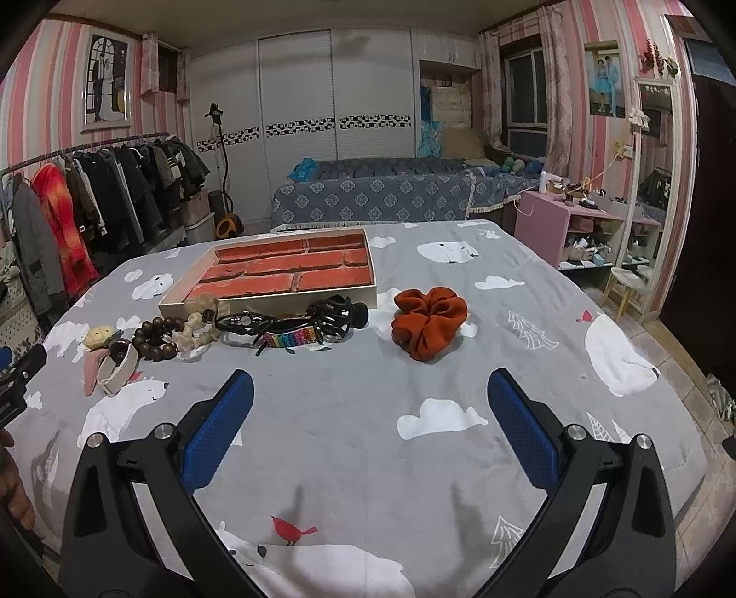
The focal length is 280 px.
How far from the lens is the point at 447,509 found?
0.147m

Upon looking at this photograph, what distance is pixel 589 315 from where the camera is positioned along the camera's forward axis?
0.301 m

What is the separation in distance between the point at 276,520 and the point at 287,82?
3.902 meters

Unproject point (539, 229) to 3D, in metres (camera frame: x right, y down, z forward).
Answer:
(1.136, -0.419, 1.597)

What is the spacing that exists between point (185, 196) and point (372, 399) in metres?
2.756

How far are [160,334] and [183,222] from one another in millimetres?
2821

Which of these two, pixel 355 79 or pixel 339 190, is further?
pixel 355 79

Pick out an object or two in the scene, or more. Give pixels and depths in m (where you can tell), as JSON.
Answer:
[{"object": "rainbow band", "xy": [299, 326]}, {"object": "pink side table", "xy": [565, 230], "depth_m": 1.391}, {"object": "shallow tray", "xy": [275, 301], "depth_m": 0.354}, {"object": "orange scrunchie", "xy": [428, 324], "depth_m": 0.277}, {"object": "brown bead bracelet", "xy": [153, 337]}]

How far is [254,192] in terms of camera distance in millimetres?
3374

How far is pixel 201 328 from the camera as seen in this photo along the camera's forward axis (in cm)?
32.0

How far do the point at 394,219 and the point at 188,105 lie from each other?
10.926 feet

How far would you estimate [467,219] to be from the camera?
1.800 metres

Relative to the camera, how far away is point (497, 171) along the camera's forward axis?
8.234 ft

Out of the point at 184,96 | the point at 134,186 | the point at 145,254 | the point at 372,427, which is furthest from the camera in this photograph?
the point at 184,96

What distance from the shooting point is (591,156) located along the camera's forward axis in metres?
1.625

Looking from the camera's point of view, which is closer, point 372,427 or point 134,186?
point 372,427

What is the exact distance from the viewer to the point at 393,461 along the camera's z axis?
0.609 ft

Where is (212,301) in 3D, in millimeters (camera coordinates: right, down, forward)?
(-193, 11, 316)
